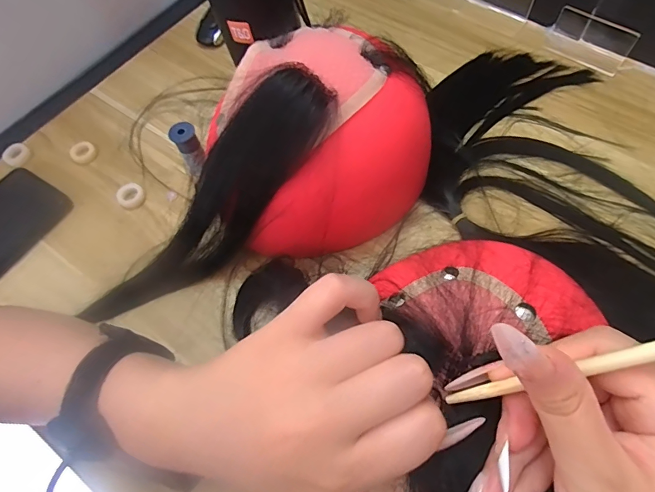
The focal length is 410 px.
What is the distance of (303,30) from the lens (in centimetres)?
30.1

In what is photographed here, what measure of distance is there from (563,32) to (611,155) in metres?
0.166

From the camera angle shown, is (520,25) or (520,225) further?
(520,25)

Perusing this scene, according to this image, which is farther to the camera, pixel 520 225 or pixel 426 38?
pixel 426 38

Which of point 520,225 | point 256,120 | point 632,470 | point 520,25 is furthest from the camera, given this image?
point 520,25

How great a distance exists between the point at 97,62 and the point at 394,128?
381mm

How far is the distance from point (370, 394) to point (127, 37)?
1.656 feet

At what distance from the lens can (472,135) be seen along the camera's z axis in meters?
0.395

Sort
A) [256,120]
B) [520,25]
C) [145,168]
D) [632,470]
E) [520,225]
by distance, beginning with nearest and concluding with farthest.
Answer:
[632,470]
[256,120]
[520,225]
[145,168]
[520,25]

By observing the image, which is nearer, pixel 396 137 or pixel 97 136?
pixel 396 137

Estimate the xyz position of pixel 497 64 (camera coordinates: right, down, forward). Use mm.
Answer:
(184, -195, 434)

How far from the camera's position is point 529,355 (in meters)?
0.126

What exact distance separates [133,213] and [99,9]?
0.714 feet

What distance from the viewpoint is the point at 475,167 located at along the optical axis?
37.5 centimetres

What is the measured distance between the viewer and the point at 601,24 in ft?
1.382

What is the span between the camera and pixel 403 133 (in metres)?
0.289

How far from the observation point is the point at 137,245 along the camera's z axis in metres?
0.369

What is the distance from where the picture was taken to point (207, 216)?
0.306 m

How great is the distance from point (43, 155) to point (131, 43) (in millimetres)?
168

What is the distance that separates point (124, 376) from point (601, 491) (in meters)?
0.208

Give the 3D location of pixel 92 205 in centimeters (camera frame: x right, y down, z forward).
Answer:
(-21.6, -3.8, 39.3)

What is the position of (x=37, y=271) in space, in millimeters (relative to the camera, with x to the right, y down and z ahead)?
(-252, 22, 374)

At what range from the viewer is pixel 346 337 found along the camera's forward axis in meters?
0.171
